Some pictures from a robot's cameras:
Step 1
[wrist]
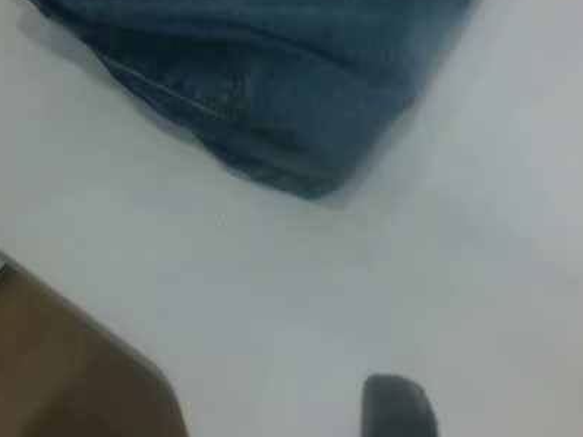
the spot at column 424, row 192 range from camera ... 47.2cm
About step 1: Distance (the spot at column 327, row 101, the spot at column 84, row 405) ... 105.1cm
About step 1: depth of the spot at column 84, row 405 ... 137.4cm
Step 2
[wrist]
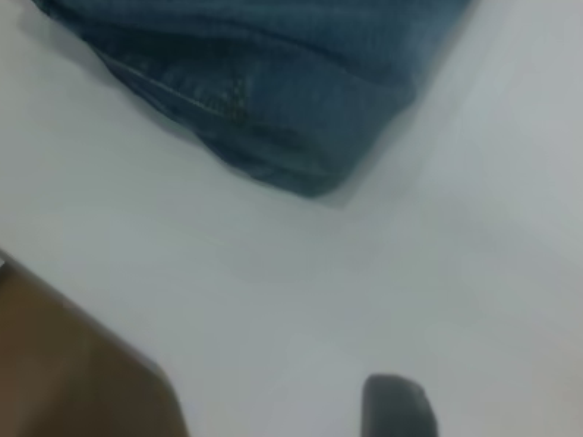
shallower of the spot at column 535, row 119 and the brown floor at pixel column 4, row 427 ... The spot at column 535, row 119
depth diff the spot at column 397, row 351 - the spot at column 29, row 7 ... -12.0cm
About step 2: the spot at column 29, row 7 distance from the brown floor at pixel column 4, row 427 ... 97.2cm
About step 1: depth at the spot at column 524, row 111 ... 49.6cm
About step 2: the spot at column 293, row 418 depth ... 41.2cm
